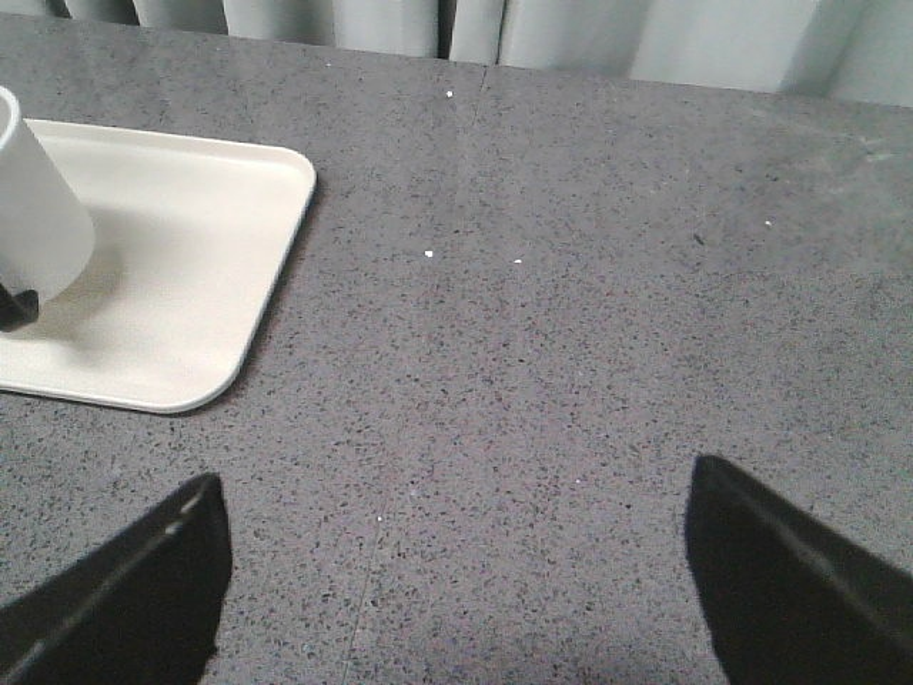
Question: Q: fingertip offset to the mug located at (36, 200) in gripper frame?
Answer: The move is 21 cm left, 1 cm up and 25 cm forward.

